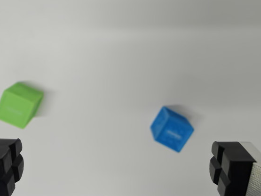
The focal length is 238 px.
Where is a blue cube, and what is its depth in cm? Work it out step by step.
Pixel: (171, 128)
Endpoints: (153, 119), (188, 138)
Size in the image = √((188 − 153)² + (138 − 119)²) = 40 px
Physical size ≈ 7.5 cm
Distance from the camera = focal length × physical size ÷ size in the image = 238 × 7.5 ÷ 40 = 44.6 cm
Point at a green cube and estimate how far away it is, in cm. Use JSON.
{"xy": [18, 104], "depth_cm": 40.2}
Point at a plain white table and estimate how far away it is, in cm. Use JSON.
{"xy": [118, 31], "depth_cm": 43.0}
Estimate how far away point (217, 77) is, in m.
0.454
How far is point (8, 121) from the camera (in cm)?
40.6
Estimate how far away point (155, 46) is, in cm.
43.8
